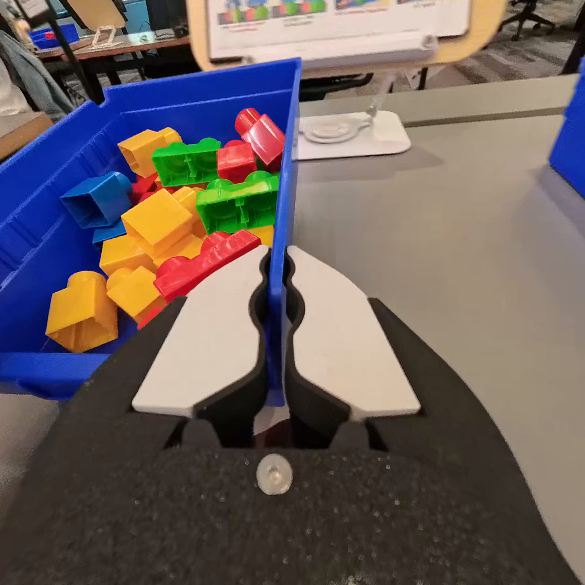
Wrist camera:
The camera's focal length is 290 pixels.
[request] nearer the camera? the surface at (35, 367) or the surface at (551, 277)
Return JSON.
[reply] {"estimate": "surface at (35, 367)"}
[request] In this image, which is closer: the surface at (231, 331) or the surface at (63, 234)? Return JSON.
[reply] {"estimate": "surface at (231, 331)"}
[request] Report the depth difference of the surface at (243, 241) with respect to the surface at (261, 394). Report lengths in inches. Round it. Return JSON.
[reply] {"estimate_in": 4}
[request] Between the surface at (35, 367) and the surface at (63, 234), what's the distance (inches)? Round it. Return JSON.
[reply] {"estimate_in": 5}
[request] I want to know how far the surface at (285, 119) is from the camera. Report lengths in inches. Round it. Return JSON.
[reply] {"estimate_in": 12}
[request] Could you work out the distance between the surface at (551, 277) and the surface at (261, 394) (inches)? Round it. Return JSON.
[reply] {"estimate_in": 11}
